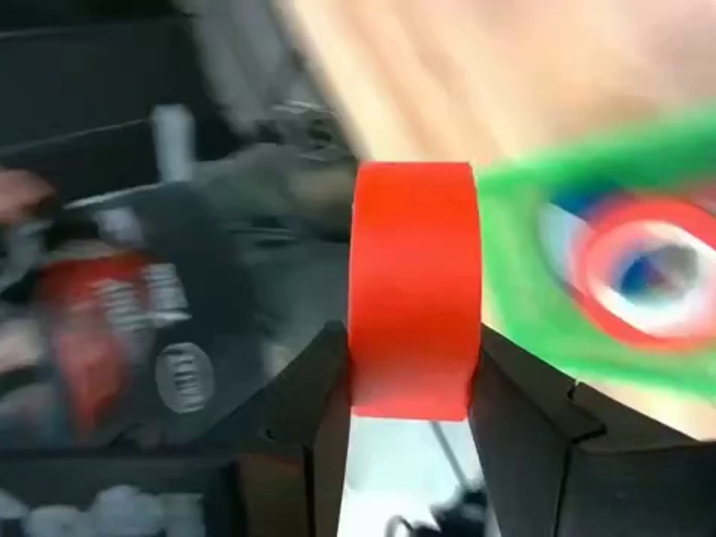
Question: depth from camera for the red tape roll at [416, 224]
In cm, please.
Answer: Approximately 9.2 cm.

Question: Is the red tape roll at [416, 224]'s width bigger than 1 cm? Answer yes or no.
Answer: Yes.

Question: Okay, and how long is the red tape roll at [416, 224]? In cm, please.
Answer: Approximately 5.4 cm.

